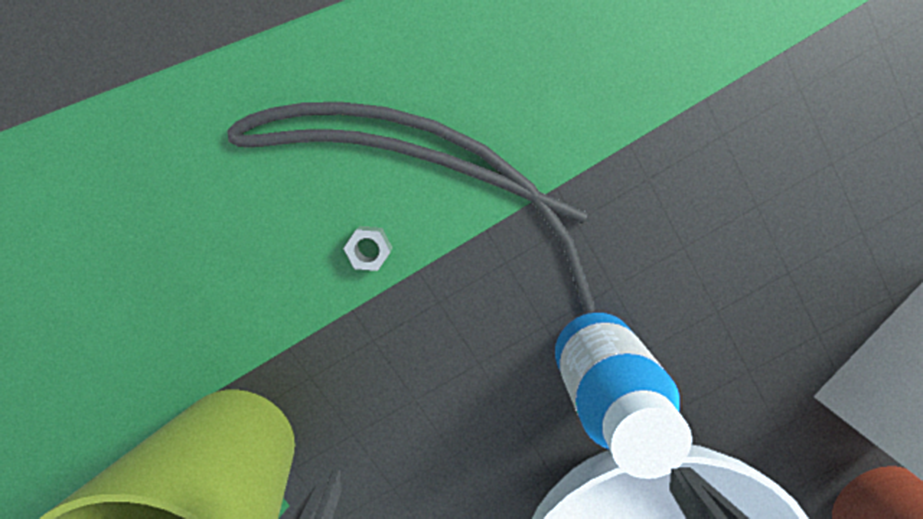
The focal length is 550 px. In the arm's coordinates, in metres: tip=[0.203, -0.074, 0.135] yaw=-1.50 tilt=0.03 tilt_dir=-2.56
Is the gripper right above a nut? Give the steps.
Nut: at (362, 260)
Going straight down, the gripper lands at: (480, 304)
Error right in the image ~ -0.058 m
Error up in the image ~ 0.026 m
Image right, in the arm's axes = (cos(yaw), sin(yaw)) = (cos(-1.50), sin(-1.50)) = (0.071, -0.997)
Image up, in the arm's axes = (-sin(yaw), cos(yaw)) = (0.997, 0.071)
Move = error right * image right + error up * image up = -0.058 * (0.071, -0.997) + 0.026 * (0.997, 0.071) = (0.022, 0.060) m
New position = tip + move = (0.203, -0.074) + (0.022, 0.060) = (0.225, -0.014) m
Distance to move = sqrt(0.022**2 + 0.060**2) = 0.064 m
Lined up (within 0.02 m)? 0.064 >= 0.02, so no
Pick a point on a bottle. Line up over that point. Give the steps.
Bottle: at (622, 395)
Going straight down, the gripper lands at: (480, 304)
Error right in the image ~ 0.052 m
Error up in the image ~ -0.014 m
Image right, in the arm's axes = (cos(yaw), sin(yaw)) = (cos(-1.50), sin(-1.50)) = (0.071, -0.997)
Image up, in the arm's axes = (-sin(yaw), cos(yaw)) = (0.997, 0.071)
Move = error right * image right + error up * image up = 0.052 * (0.071, -0.997) + (-0.014) * (0.997, 0.071) = (-0.010, -0.053) m
New position = tip + move = (0.203, -0.074) + (-0.010, -0.053) = (0.193, -0.127) m
Distance to move = sqrt((-0.010)**2 + (-0.053)**2) = 0.054 m
Lined up before the move (within 0.02 m)? 0.054 >= 0.02, so no
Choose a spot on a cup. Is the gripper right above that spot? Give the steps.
Cup: at (196, 467)
Going straight down, the gripper lands at: (480, 304)
Error right in the image ~ -0.115 m
Error up in the image ~ -0.040 m
Image right, in the arm's axes = (cos(yaw), sin(yaw)) = (cos(-1.50), sin(-1.50)) = (0.071, -0.997)
Image up, in the arm's axes = (-sin(yaw), cos(yaw)) = (0.997, 0.071)
Move = error right * image right + error up * image up = -0.115 * (0.071, -0.997) + (-0.040) * (0.997, 0.071) = (-0.048, 0.112) m
New position = tip + move = (0.203, -0.074) + (-0.048, 0.112) = (0.155, 0.038) m
Distance to move = sqrt((-0.048)**2 + 0.112**2) = 0.122 m
Lined up (within 0.02 m)? 0.122 >= 0.02, so no
